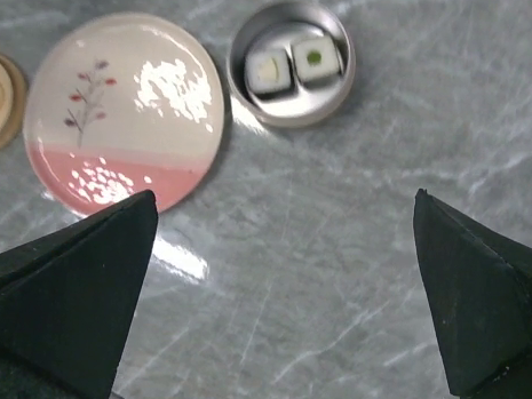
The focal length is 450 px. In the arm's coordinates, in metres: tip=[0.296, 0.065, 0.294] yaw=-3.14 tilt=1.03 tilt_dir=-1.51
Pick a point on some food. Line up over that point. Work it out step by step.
Food: pixel (316, 57)
Going straight down, the gripper lands at: (325, 212)
Gap right in the image: about -0.006 m
Gap up in the image: about 0.142 m
Image right, in the arm's axes = (cos(yaw), sin(yaw)) = (cos(-3.14), sin(-3.14)) = (-1.000, -0.002)
Image up, in the arm's axes = (-sin(yaw), cos(yaw)) = (0.002, -1.000)
Move = gap right * image right + gap up * image up = -0.006 * (-1.000, -0.002) + 0.142 * (0.002, -1.000) = (0.006, -0.142) m
Goal = tip + move = (0.296, 0.065) + (0.006, -0.142) = (0.302, -0.077) m
Length of the move = sqrt(0.006^2 + (-0.142)^2) = 0.142 m
Already lined up (within 0.02 m)? 0.142 >= 0.02, so no
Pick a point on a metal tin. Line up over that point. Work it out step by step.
Metal tin: pixel (283, 23)
Going straight down, the gripper lands at: (325, 212)
Gap right in the image: about -0.039 m
Gap up in the image: about 0.180 m
Image right, in the arm's axes = (cos(yaw), sin(yaw)) = (cos(-3.14), sin(-3.14)) = (-1.000, -0.002)
Image up, in the arm's axes = (-sin(yaw), cos(yaw)) = (0.002, -1.000)
Move = gap right * image right + gap up * image up = -0.039 * (-1.000, -0.002) + 0.180 * (0.002, -1.000) = (0.039, -0.180) m
Goal = tip + move = (0.296, 0.065) + (0.039, -0.180) = (0.335, -0.115) m
Length of the move = sqrt(0.039^2 + (-0.180)^2) = 0.184 m
Already lined up (within 0.02 m)? 0.184 >= 0.02, so no
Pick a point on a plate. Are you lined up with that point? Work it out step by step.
Plate: pixel (125, 109)
Going straight down, the gripper lands at: (325, 212)
Gap right in the image: about -0.200 m
Gap up in the image: about 0.101 m
Image right, in the arm's axes = (cos(yaw), sin(yaw)) = (cos(-3.14), sin(-3.14)) = (-1.000, -0.002)
Image up, in the arm's axes = (-sin(yaw), cos(yaw)) = (0.002, -1.000)
Move = gap right * image right + gap up * image up = -0.200 * (-1.000, -0.002) + 0.101 * (0.002, -1.000) = (0.200, -0.101) m
Goal = tip + move = (0.296, 0.065) + (0.200, -0.101) = (0.496, -0.036) m
Length of the move = sqrt(0.200^2 + (-0.101)^2) = 0.224 m
Lined up (within 0.02 m)? 0.224 >= 0.02, so no
